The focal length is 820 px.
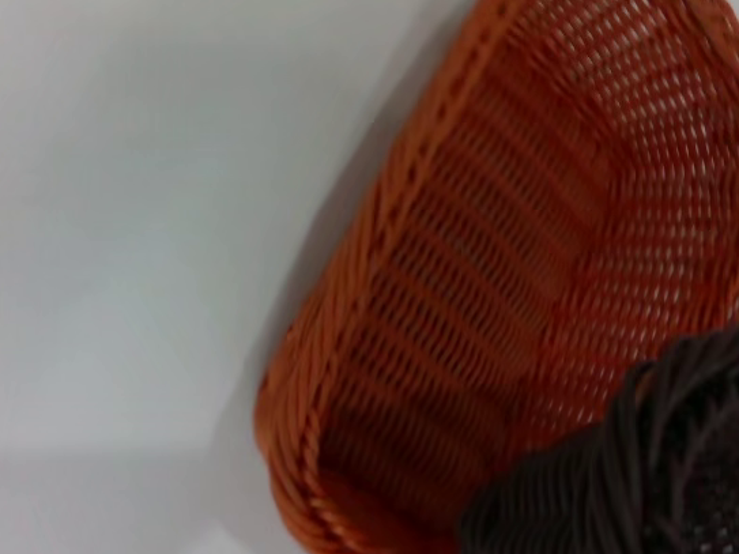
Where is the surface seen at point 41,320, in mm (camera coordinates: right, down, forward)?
(-111, 15, 284)

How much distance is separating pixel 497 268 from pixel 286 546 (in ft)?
0.527

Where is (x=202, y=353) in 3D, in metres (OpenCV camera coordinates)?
(-0.064, 0.029, 0.319)

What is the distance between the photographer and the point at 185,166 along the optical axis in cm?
31.4

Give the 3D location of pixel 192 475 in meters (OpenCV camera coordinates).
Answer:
(-0.068, 0.076, 0.318)

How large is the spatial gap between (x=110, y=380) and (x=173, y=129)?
3.74 inches

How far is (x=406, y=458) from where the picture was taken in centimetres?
36.7

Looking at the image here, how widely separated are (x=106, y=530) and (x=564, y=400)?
0.223 m

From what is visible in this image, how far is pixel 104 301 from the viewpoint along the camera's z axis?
29.6cm

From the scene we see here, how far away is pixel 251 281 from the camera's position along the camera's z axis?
1.086ft

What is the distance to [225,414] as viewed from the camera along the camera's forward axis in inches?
12.81

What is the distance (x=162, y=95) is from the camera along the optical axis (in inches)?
12.16

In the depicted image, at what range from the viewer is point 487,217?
0.394 m

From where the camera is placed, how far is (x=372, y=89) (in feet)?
1.197

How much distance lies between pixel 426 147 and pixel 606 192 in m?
0.194

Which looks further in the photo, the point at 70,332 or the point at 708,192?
the point at 708,192

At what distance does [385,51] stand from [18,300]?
0.617 feet

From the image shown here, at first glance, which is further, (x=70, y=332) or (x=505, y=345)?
(x=505, y=345)

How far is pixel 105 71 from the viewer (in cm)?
29.6

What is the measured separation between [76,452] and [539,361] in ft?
0.746
